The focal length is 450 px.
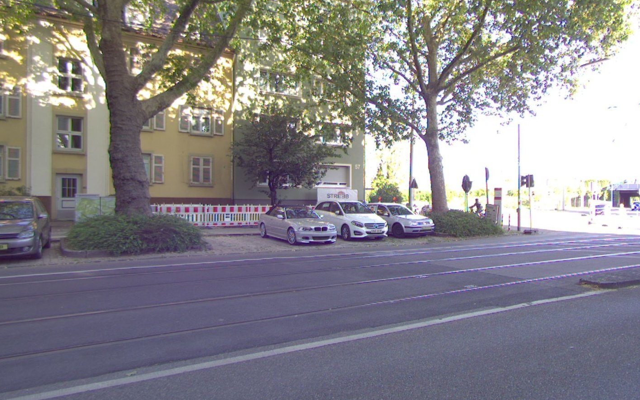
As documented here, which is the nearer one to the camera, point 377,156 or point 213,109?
point 213,109

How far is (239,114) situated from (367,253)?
61.7 ft

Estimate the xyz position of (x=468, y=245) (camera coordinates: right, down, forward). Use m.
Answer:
(4.66, 1.36, 13.72)

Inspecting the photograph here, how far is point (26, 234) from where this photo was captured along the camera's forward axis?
1158 centimetres

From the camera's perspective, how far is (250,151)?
90.1 ft

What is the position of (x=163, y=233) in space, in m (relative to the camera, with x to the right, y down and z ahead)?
(-4.63, 0.97, 13.56)

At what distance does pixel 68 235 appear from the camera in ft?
45.7

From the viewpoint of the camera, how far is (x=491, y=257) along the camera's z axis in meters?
10.7

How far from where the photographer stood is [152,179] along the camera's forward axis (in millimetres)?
26049

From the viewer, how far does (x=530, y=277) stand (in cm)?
796

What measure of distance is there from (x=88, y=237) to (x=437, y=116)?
64.3ft

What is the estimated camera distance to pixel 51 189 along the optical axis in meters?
23.5

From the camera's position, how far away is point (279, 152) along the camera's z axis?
24032 mm

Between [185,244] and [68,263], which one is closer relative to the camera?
[68,263]

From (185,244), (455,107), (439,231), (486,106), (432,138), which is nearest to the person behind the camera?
(185,244)

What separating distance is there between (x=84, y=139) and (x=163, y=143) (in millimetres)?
3991

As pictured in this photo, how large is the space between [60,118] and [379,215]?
22.7m

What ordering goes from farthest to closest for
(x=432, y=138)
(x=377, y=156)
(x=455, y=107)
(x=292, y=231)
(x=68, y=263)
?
(x=377, y=156), (x=455, y=107), (x=432, y=138), (x=292, y=231), (x=68, y=263)

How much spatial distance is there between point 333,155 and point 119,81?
18661 millimetres

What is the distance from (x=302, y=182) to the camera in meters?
30.4

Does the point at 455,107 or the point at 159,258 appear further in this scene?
the point at 455,107

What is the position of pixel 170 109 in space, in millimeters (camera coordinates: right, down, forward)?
(-8667, -5067, 26514)

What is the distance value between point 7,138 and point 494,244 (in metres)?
23.0
